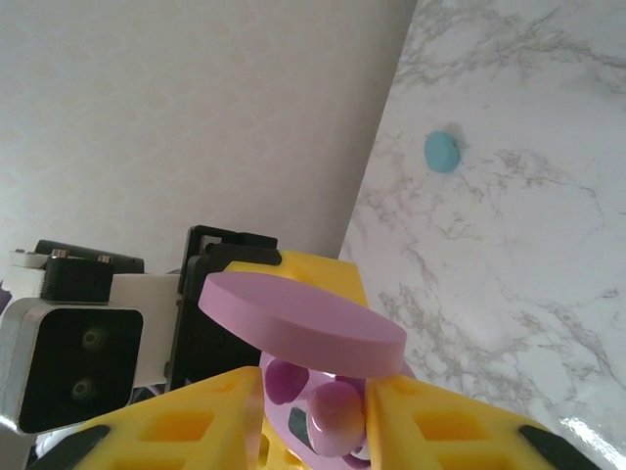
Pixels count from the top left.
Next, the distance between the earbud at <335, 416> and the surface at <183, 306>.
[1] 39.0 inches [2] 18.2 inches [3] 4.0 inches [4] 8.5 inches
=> 3
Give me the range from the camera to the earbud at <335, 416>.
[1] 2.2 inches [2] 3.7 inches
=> 2
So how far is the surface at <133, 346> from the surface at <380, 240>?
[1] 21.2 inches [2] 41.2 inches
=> 1
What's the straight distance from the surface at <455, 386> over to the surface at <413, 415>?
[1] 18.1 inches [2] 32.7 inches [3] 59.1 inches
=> 1
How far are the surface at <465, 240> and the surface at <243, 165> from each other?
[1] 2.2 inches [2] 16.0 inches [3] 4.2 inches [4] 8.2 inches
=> 2
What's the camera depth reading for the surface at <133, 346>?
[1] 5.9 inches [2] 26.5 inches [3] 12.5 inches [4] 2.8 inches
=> 1
